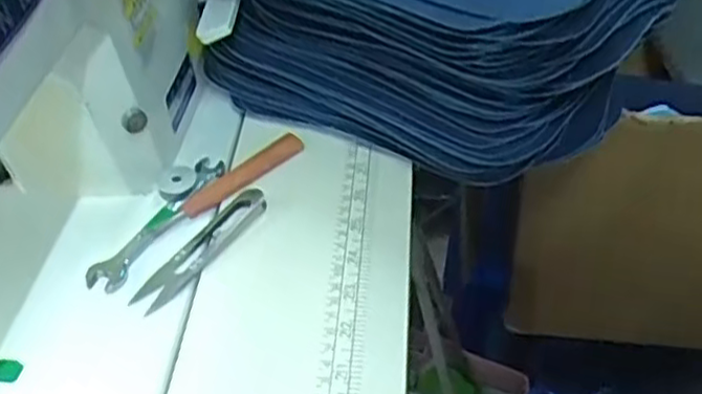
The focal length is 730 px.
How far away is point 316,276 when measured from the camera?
43.1cm

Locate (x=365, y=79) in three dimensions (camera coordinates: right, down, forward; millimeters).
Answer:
(10, -82, 509)

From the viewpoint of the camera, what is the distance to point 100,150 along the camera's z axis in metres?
0.460

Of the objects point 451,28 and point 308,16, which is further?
point 308,16

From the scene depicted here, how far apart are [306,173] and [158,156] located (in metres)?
0.100

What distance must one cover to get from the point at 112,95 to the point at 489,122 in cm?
23.0

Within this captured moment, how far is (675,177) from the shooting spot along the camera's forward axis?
1.639 ft

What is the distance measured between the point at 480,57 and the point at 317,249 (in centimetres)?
15.1

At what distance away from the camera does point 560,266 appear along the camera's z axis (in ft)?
1.923

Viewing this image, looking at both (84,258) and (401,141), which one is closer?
(84,258)

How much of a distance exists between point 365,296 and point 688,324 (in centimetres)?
35.3

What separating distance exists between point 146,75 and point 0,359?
189 millimetres

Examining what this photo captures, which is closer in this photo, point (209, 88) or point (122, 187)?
point (122, 187)

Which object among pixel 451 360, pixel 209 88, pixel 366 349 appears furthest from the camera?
pixel 451 360

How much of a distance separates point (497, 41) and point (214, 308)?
0.220 metres

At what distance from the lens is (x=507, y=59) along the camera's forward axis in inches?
16.77

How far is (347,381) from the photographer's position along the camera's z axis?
0.372 meters

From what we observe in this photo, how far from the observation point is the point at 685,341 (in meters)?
0.662

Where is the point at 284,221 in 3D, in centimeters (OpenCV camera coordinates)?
(-4.2, 1.6, 46.3)

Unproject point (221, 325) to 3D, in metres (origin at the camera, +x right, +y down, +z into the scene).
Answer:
(-0.071, 0.071, 0.403)

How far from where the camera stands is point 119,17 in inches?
16.73

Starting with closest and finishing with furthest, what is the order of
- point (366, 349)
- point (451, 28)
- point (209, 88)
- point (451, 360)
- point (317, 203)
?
point (366, 349)
point (451, 28)
point (317, 203)
point (209, 88)
point (451, 360)

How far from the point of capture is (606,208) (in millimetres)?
528
